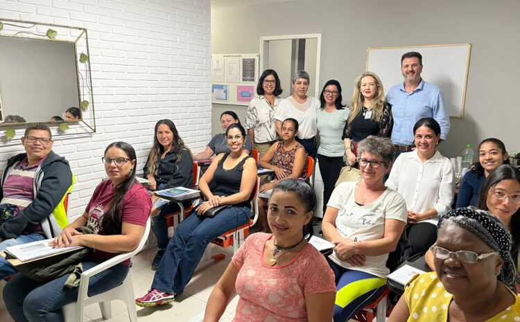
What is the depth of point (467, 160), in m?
3.63
